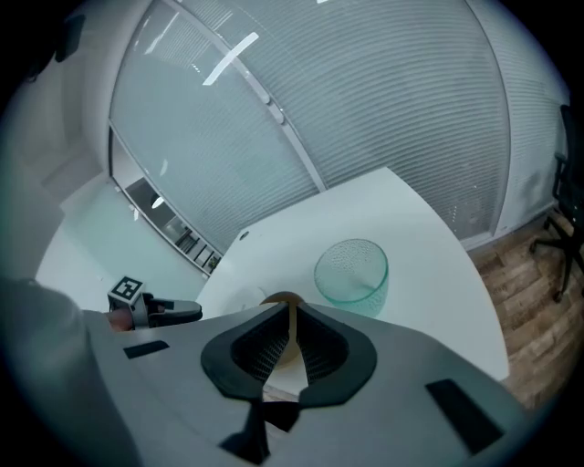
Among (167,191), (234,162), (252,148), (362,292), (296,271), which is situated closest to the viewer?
(362,292)

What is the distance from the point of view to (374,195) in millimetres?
346

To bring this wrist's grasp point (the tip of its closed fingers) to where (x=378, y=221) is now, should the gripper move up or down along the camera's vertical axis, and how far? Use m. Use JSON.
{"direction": "up", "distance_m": 0.082}

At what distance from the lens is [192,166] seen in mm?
682

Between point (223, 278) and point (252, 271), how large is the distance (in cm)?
17.3

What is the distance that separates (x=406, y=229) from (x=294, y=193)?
0.546m

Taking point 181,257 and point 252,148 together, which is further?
point 181,257

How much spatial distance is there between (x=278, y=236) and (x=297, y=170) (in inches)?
13.06

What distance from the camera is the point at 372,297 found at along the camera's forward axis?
0.100m

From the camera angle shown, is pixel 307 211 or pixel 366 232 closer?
pixel 366 232

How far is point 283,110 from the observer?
1.428 feet

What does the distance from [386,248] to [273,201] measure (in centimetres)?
62.5

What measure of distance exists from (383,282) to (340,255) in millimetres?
73

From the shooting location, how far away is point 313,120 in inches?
17.46

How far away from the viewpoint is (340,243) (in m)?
0.160

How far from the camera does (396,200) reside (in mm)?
285

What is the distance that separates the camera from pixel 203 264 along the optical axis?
1.967 metres

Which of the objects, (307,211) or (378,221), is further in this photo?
(307,211)

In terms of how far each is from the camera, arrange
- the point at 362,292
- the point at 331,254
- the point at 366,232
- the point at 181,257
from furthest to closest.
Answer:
the point at 181,257, the point at 366,232, the point at 362,292, the point at 331,254

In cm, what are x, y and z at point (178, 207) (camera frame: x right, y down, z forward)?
(-95.6, -22.4, 95.7)

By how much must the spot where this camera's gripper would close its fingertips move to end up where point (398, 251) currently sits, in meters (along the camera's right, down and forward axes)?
(0.189, -0.023, 0.096)

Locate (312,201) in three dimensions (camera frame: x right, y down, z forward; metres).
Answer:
(0.081, -0.134, 0.546)

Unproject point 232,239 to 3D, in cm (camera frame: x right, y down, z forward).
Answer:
(-48.5, 4.3, 106.2)

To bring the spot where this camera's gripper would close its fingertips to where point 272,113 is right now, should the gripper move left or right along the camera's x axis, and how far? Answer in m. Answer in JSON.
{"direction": "left", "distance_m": 0.069}

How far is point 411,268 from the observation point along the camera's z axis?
17.0 cm

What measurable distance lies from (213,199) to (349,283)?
92.7cm

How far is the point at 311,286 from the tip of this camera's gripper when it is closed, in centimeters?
16.6
